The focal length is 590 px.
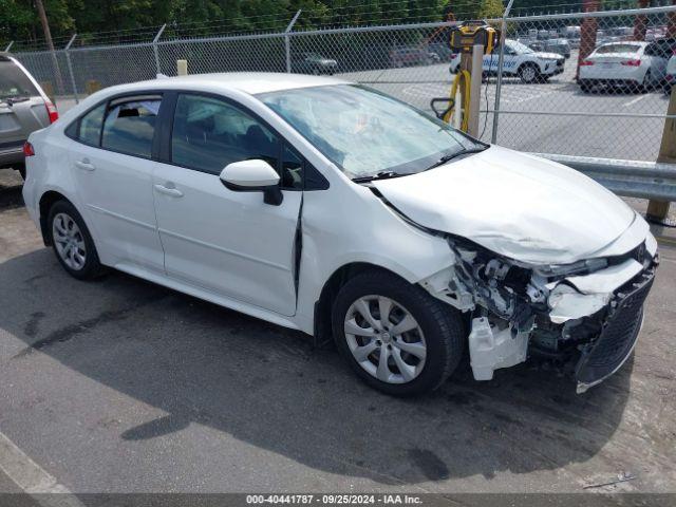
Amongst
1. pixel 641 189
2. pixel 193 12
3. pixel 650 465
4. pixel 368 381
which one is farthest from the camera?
pixel 193 12

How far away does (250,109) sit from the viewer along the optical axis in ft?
11.5

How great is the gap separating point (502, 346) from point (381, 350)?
646mm

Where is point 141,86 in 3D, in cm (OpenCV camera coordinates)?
(-142, -120, 423)

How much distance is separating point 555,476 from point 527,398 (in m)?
0.60

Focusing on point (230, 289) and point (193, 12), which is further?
point (193, 12)

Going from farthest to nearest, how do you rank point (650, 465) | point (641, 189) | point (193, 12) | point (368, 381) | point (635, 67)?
point (193, 12)
point (635, 67)
point (641, 189)
point (368, 381)
point (650, 465)

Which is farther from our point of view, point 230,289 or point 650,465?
point 230,289

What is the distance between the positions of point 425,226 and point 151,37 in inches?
966

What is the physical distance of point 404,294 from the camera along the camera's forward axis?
9.62ft

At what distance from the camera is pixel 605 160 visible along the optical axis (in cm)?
582

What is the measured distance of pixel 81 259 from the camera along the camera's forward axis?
4762 mm

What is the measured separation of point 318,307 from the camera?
10.9ft

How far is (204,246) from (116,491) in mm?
1572

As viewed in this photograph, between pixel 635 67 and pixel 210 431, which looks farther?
pixel 635 67

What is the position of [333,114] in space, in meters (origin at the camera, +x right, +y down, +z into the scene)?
(-0.03, -0.87, 3.67)

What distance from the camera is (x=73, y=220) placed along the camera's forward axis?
15.3ft

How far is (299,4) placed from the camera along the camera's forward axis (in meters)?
28.1

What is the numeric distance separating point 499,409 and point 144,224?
8.52 ft

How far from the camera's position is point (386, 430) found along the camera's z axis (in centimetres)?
296

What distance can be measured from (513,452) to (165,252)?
255 centimetres

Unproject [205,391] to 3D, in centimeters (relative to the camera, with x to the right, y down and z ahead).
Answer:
(-75, 78, 334)

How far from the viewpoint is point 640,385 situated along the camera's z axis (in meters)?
3.27
